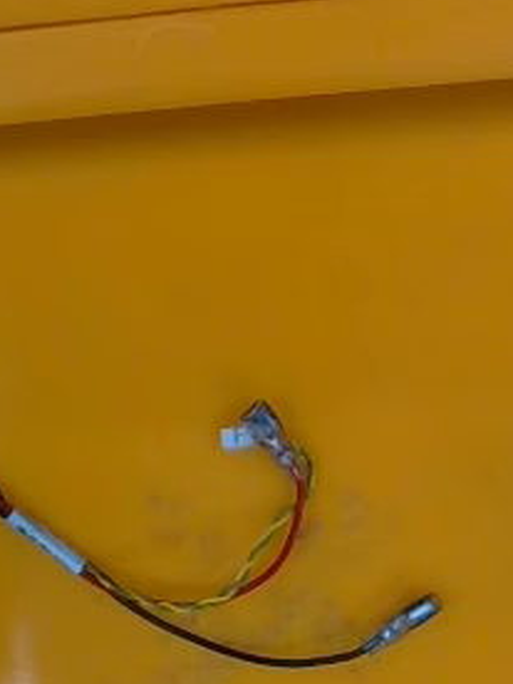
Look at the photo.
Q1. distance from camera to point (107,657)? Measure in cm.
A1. ~27 centimeters

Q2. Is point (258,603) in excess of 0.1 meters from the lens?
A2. yes

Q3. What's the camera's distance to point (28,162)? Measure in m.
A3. ~0.22 meters

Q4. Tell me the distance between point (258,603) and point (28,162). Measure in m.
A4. ~0.13 meters

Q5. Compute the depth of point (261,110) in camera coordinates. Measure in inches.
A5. ~9 inches

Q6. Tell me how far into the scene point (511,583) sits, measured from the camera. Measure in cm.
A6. ~26 centimeters

